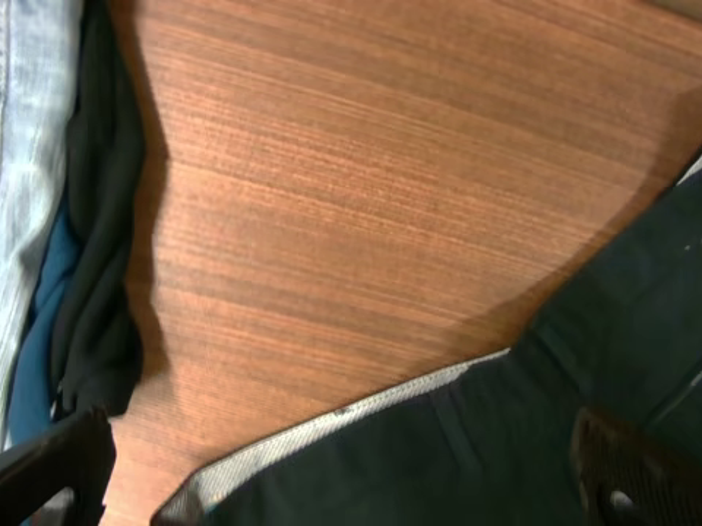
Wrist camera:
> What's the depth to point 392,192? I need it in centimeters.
Point 392,192 sits about 27.0 cm away.
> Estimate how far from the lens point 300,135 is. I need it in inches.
Point 300,135 sits about 10.5 in away.
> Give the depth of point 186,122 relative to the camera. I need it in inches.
It's roughly 10.3 in from the lens.
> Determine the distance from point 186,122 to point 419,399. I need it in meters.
That's roughly 0.202 m.
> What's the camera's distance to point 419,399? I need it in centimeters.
Point 419,399 sits about 26.8 cm away.
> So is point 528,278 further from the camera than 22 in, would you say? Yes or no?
No.
